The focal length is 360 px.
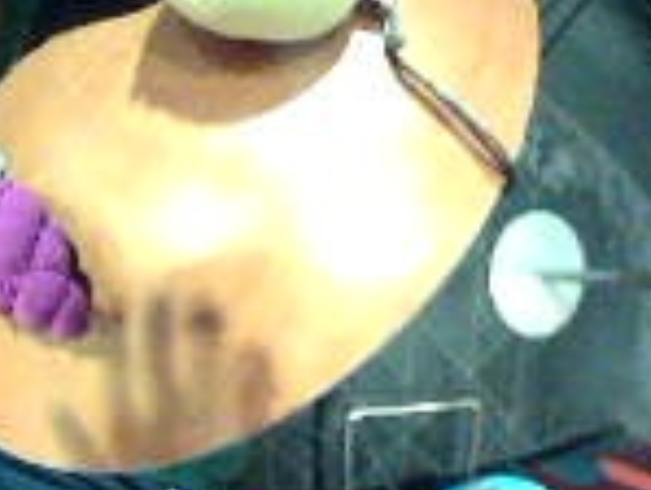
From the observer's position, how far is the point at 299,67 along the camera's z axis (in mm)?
212

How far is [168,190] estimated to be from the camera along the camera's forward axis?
0.203 metres

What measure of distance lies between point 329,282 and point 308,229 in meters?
0.032

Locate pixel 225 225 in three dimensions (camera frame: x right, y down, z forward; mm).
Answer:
(-58, -11, 204)

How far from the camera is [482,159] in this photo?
0.702 ft

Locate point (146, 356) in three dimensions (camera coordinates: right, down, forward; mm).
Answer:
(-110, 66, 196)

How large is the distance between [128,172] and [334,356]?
0.168 m

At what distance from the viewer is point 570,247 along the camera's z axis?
51.47 inches

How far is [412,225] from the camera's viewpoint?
20.9 cm

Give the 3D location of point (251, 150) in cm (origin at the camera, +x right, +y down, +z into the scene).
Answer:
(-4.5, -5.5, 20.8)

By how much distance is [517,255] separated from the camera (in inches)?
51.94

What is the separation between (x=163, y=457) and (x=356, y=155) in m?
0.226

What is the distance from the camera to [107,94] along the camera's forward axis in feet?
0.663

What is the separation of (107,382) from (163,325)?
59mm

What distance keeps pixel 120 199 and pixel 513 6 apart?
1.064 ft

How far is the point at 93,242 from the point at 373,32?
22.7 centimetres

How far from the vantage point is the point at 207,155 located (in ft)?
0.676

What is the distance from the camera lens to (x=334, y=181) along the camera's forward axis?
0.685 feet
